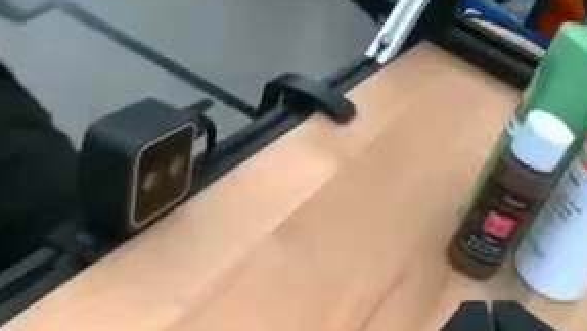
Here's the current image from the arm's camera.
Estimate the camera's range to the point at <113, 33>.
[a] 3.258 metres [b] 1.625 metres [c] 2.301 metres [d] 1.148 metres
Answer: c
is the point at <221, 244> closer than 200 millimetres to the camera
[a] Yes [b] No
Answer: b
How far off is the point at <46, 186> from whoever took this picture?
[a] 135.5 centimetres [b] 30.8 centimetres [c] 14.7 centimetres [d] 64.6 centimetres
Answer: d
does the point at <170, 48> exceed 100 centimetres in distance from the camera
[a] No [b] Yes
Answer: b
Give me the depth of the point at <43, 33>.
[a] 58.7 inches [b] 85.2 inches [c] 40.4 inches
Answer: b
